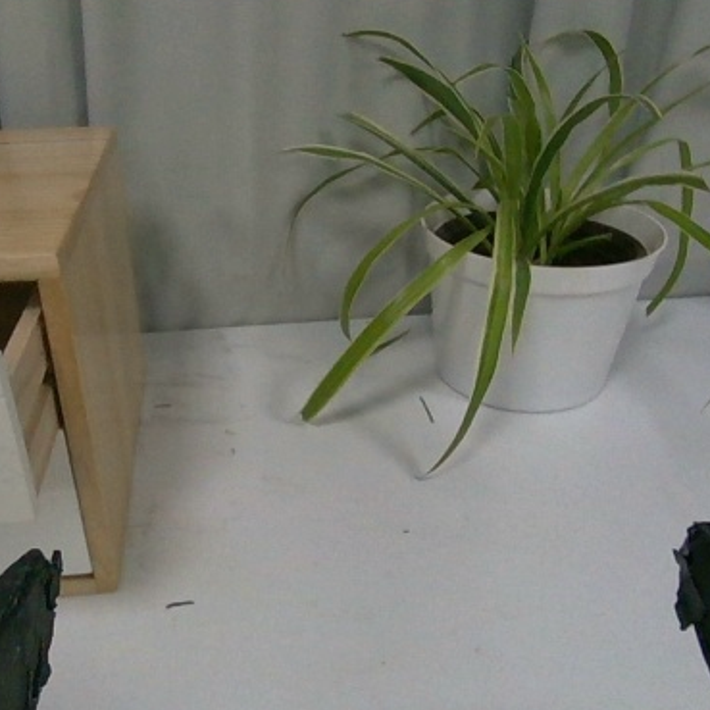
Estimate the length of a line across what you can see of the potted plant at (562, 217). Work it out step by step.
Physical size ≈ 29.9 cm
Opposite edges: (561, 33), (565, 406)
Size in pixels = sqrt((565 - 561)^2 + (406 - 33)^2) = 373 px
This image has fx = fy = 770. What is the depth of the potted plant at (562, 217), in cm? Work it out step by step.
Depth = focal length * physical size / size in pixels = 770 * 29.9 / 373 = 61.7 cm
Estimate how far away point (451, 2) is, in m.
0.61
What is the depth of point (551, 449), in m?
0.57
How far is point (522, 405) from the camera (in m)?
0.61
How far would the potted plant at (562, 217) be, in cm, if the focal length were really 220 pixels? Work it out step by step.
Depth = focal length * physical size / size in pixels = 220 * 29.9 / 373 = 17.6 cm
